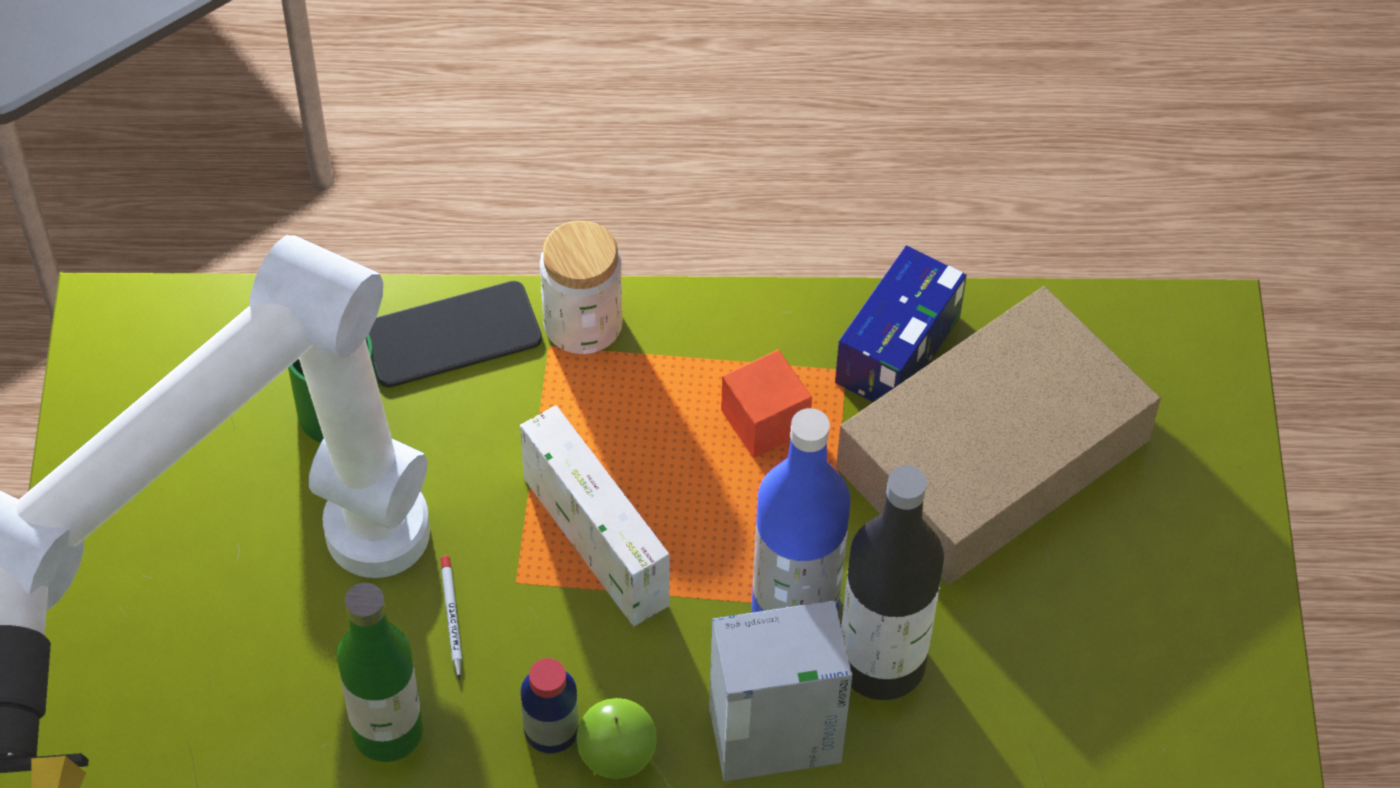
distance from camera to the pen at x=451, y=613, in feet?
~8.3 ft
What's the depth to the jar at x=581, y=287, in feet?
~8.5 ft
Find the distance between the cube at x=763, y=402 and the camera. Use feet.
~8.5 ft
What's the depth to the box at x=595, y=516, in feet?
~8.1 ft
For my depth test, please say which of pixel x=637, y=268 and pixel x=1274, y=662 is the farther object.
pixel x=637, y=268
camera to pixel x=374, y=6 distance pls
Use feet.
~12.7 ft
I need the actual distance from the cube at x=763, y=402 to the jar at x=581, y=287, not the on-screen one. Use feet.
~0.6 ft
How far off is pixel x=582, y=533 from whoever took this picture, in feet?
~8.3 ft
